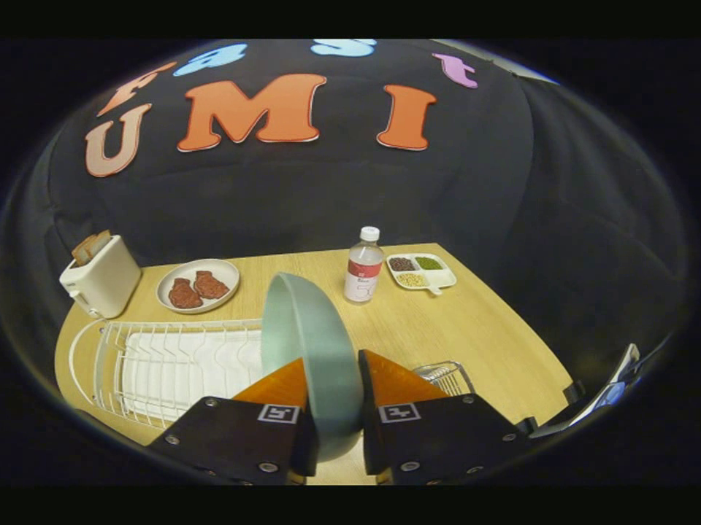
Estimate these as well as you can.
The scene depth at the wooden table seen at x=443, y=328 is 424mm.
Of the point at x=293, y=144 and the pale green round plate seen at x=309, y=342, the one nearer the lens is the pale green round plate seen at x=309, y=342.
As far as I can tell, the point at x=328, y=265 is 582mm from the camera.
The point at x=270, y=184 is at a depth of 562mm.
Given the point at x=511, y=188 and the point at x=323, y=267, the farther one from the lens is the point at x=511, y=188.
Along the camera's viewing axis, the point at x=534, y=251 is 694mm out.
As the crow flies, the point at x=293, y=144 to the point at x=323, y=267 is 363mm.
